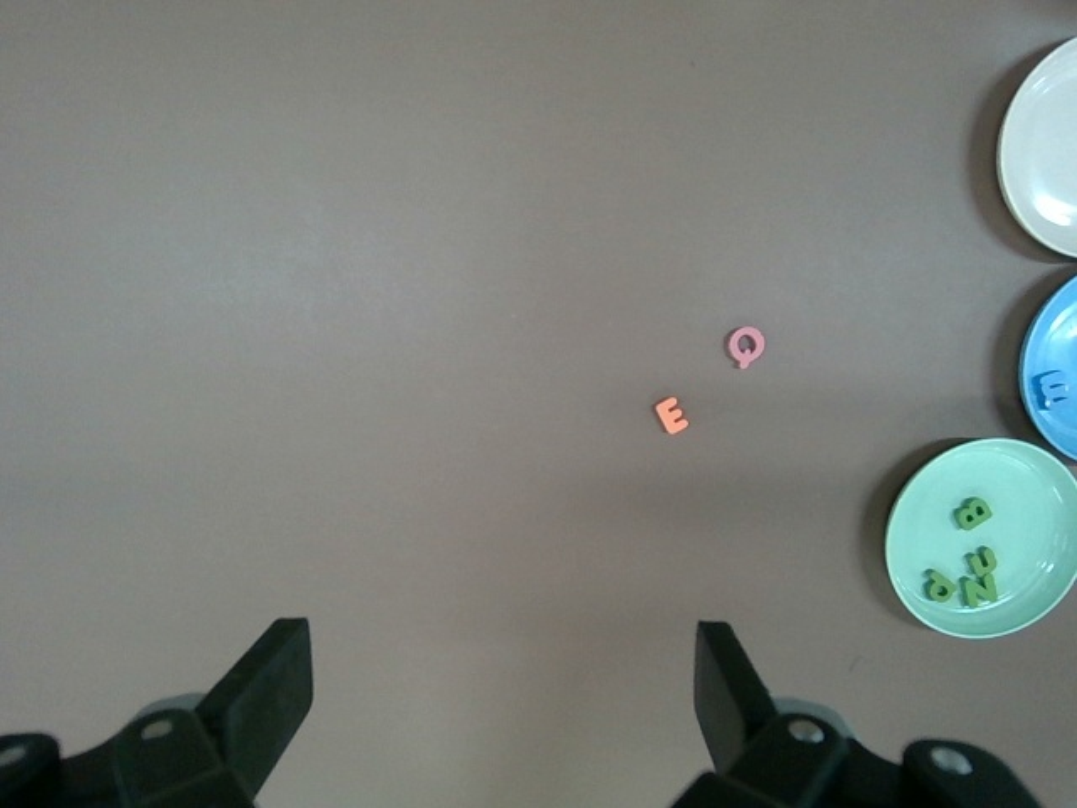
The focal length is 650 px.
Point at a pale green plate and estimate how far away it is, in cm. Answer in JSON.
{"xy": [1027, 489], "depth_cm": 63.9}
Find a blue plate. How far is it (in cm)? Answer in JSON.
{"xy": [1049, 354], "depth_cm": 61.9}
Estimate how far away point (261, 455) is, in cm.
61.4
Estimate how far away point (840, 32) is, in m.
0.585
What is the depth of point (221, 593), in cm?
63.0
